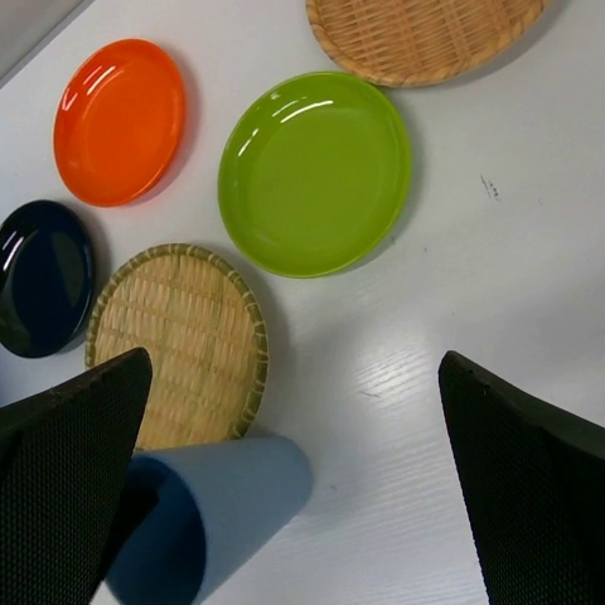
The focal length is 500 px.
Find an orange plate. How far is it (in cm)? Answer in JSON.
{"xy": [122, 103], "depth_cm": 44.5}
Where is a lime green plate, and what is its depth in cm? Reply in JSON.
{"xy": [314, 182], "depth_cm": 36.4}
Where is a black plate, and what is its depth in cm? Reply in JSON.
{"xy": [39, 265], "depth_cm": 47.2}
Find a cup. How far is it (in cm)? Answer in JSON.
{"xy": [227, 494], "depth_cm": 25.6}
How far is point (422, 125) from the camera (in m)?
0.341
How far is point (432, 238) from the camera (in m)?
0.334
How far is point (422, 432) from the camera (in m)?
0.328
